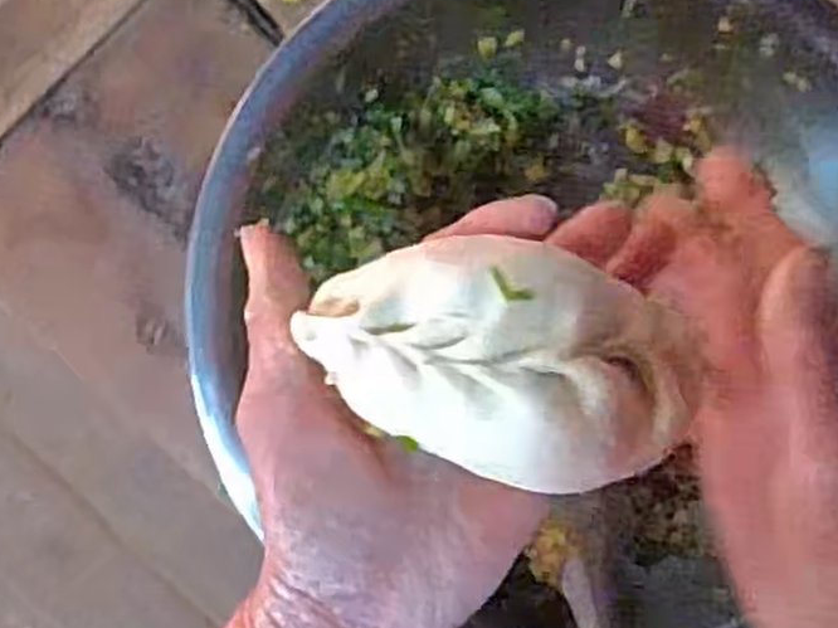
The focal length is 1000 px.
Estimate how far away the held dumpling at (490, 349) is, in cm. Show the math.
Endpoints: (323, 282), (682, 443)
Actual size ≈ 10.4 cm
Apparent size = √((682 − 323)² + (443 − 282)²) = 393 px
Distance = focal length × actual size ÷ apparent size = 1000 × 10.4 ÷ 393 = 26.5 cm
